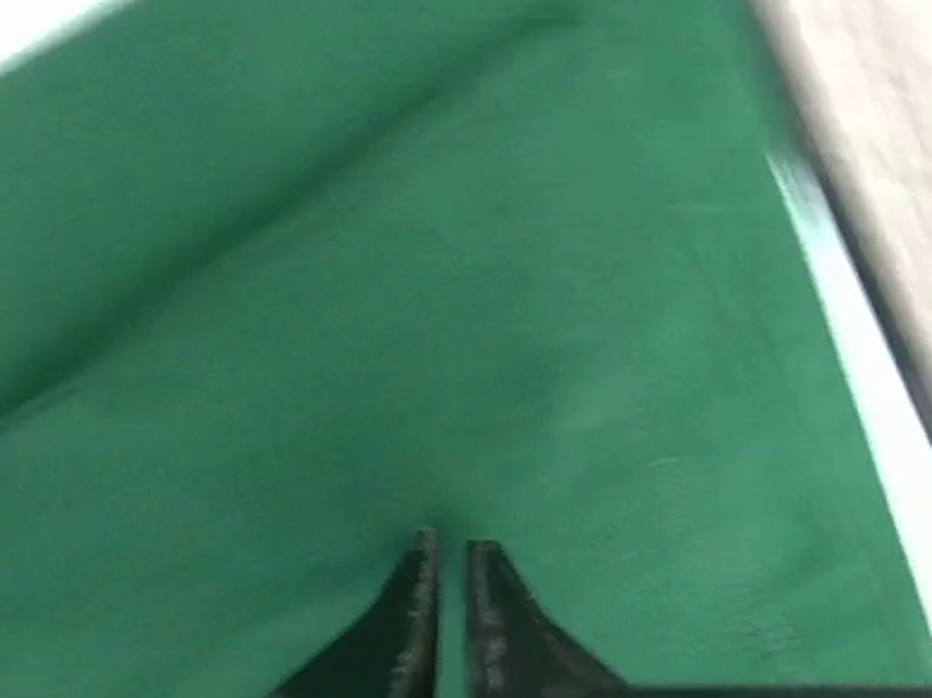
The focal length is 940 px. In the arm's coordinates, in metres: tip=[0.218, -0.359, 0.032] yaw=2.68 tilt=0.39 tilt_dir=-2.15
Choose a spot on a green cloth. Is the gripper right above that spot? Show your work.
Green cloth: pixel (376, 233)
Spot straight below the gripper: (455, 530)
Gap right in the image ≈ -0.010 m
Gap up in the image ≈ 0.050 m
Image right, in the arm's axes = (cos(yaw), sin(yaw)) = (cos(2.68), sin(2.68)) = (-0.895, 0.445)
Image up, in the arm's axes = (-sin(yaw), cos(yaw)) = (-0.445, -0.895)
Move = gap right × image right + gap up × image up = -0.010 × (-0.895, 0.445) + 0.050 × (-0.445, -0.895) = (-0.013, -0.049) m
New position = tip + move = (0.218, -0.359) + (-0.013, -0.049) = (0.205, -0.408) m
Distance to move = √((-0.013)² + (-0.049)²) = 0.051 m
Lined up (within 0.02 m)? 0.051 ≥ 0.02, so no
